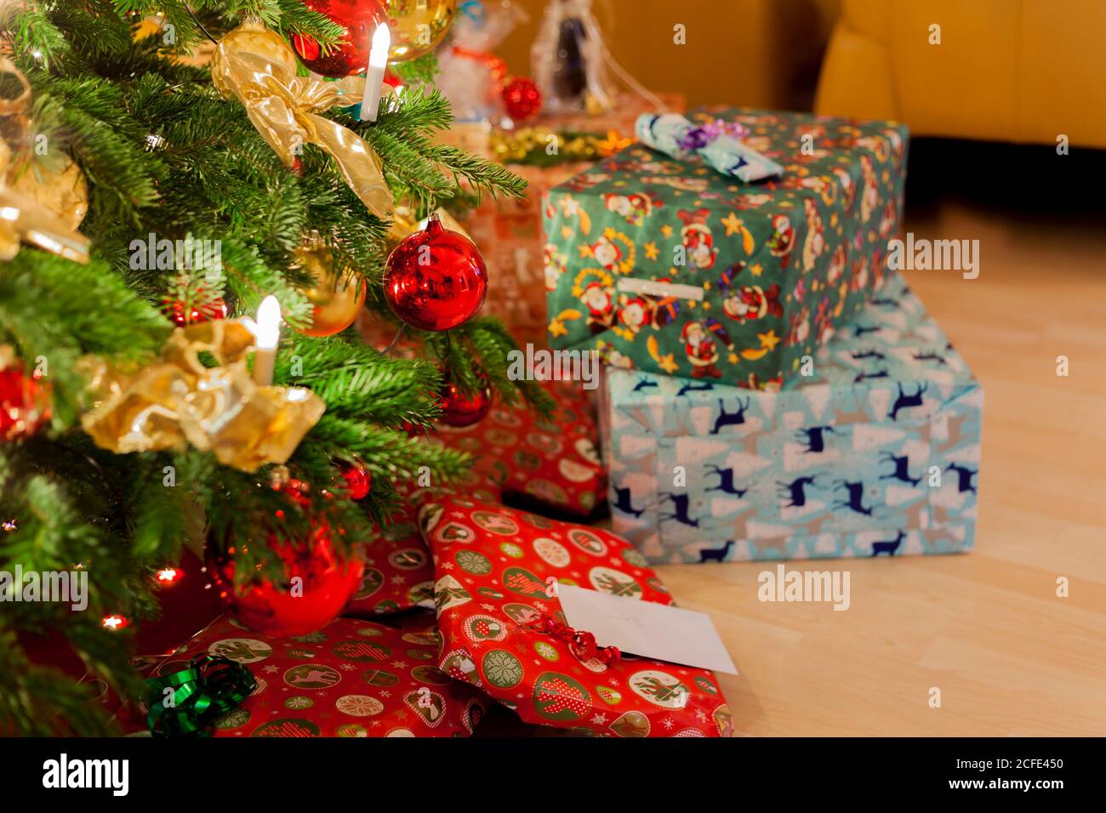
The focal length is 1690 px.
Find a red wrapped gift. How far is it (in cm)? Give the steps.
Location: (342, 683)
Endpoints: (159, 666), (485, 699)
Apparent span = sqrt((485 - 159)^2 + (699 - 666)^2) = 328 px
Physical span: about 23.6 cm
Distance from the camera = focal length * physical span / apparent span = 1690 * 23.6 / 328 = 121.6 cm
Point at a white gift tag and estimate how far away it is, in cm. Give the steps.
Location: (647, 628)
Endpoints: (559, 598), (729, 655)
Apparent span = sqrt((729 - 559)^2 + (655 - 598)^2) = 179 px
Physical span: about 14.0 cm
Distance from the camera = focal length * physical span / apparent span = 1690 * 14.0 / 179 = 132.2 cm
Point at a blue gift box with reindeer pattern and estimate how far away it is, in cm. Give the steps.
Location: (803, 451)
Endpoints: (611, 484), (979, 420)
Apparent span = sqrt((979 - 611)^2 + (484 - 420)^2) = 374 px
Physical span: about 32.3 cm
Distance from the camera = focal length * physical span / apparent span = 1690 * 32.3 / 374 = 146.0 cm
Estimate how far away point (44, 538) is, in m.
0.867
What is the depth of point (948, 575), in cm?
145.3
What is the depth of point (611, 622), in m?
1.301
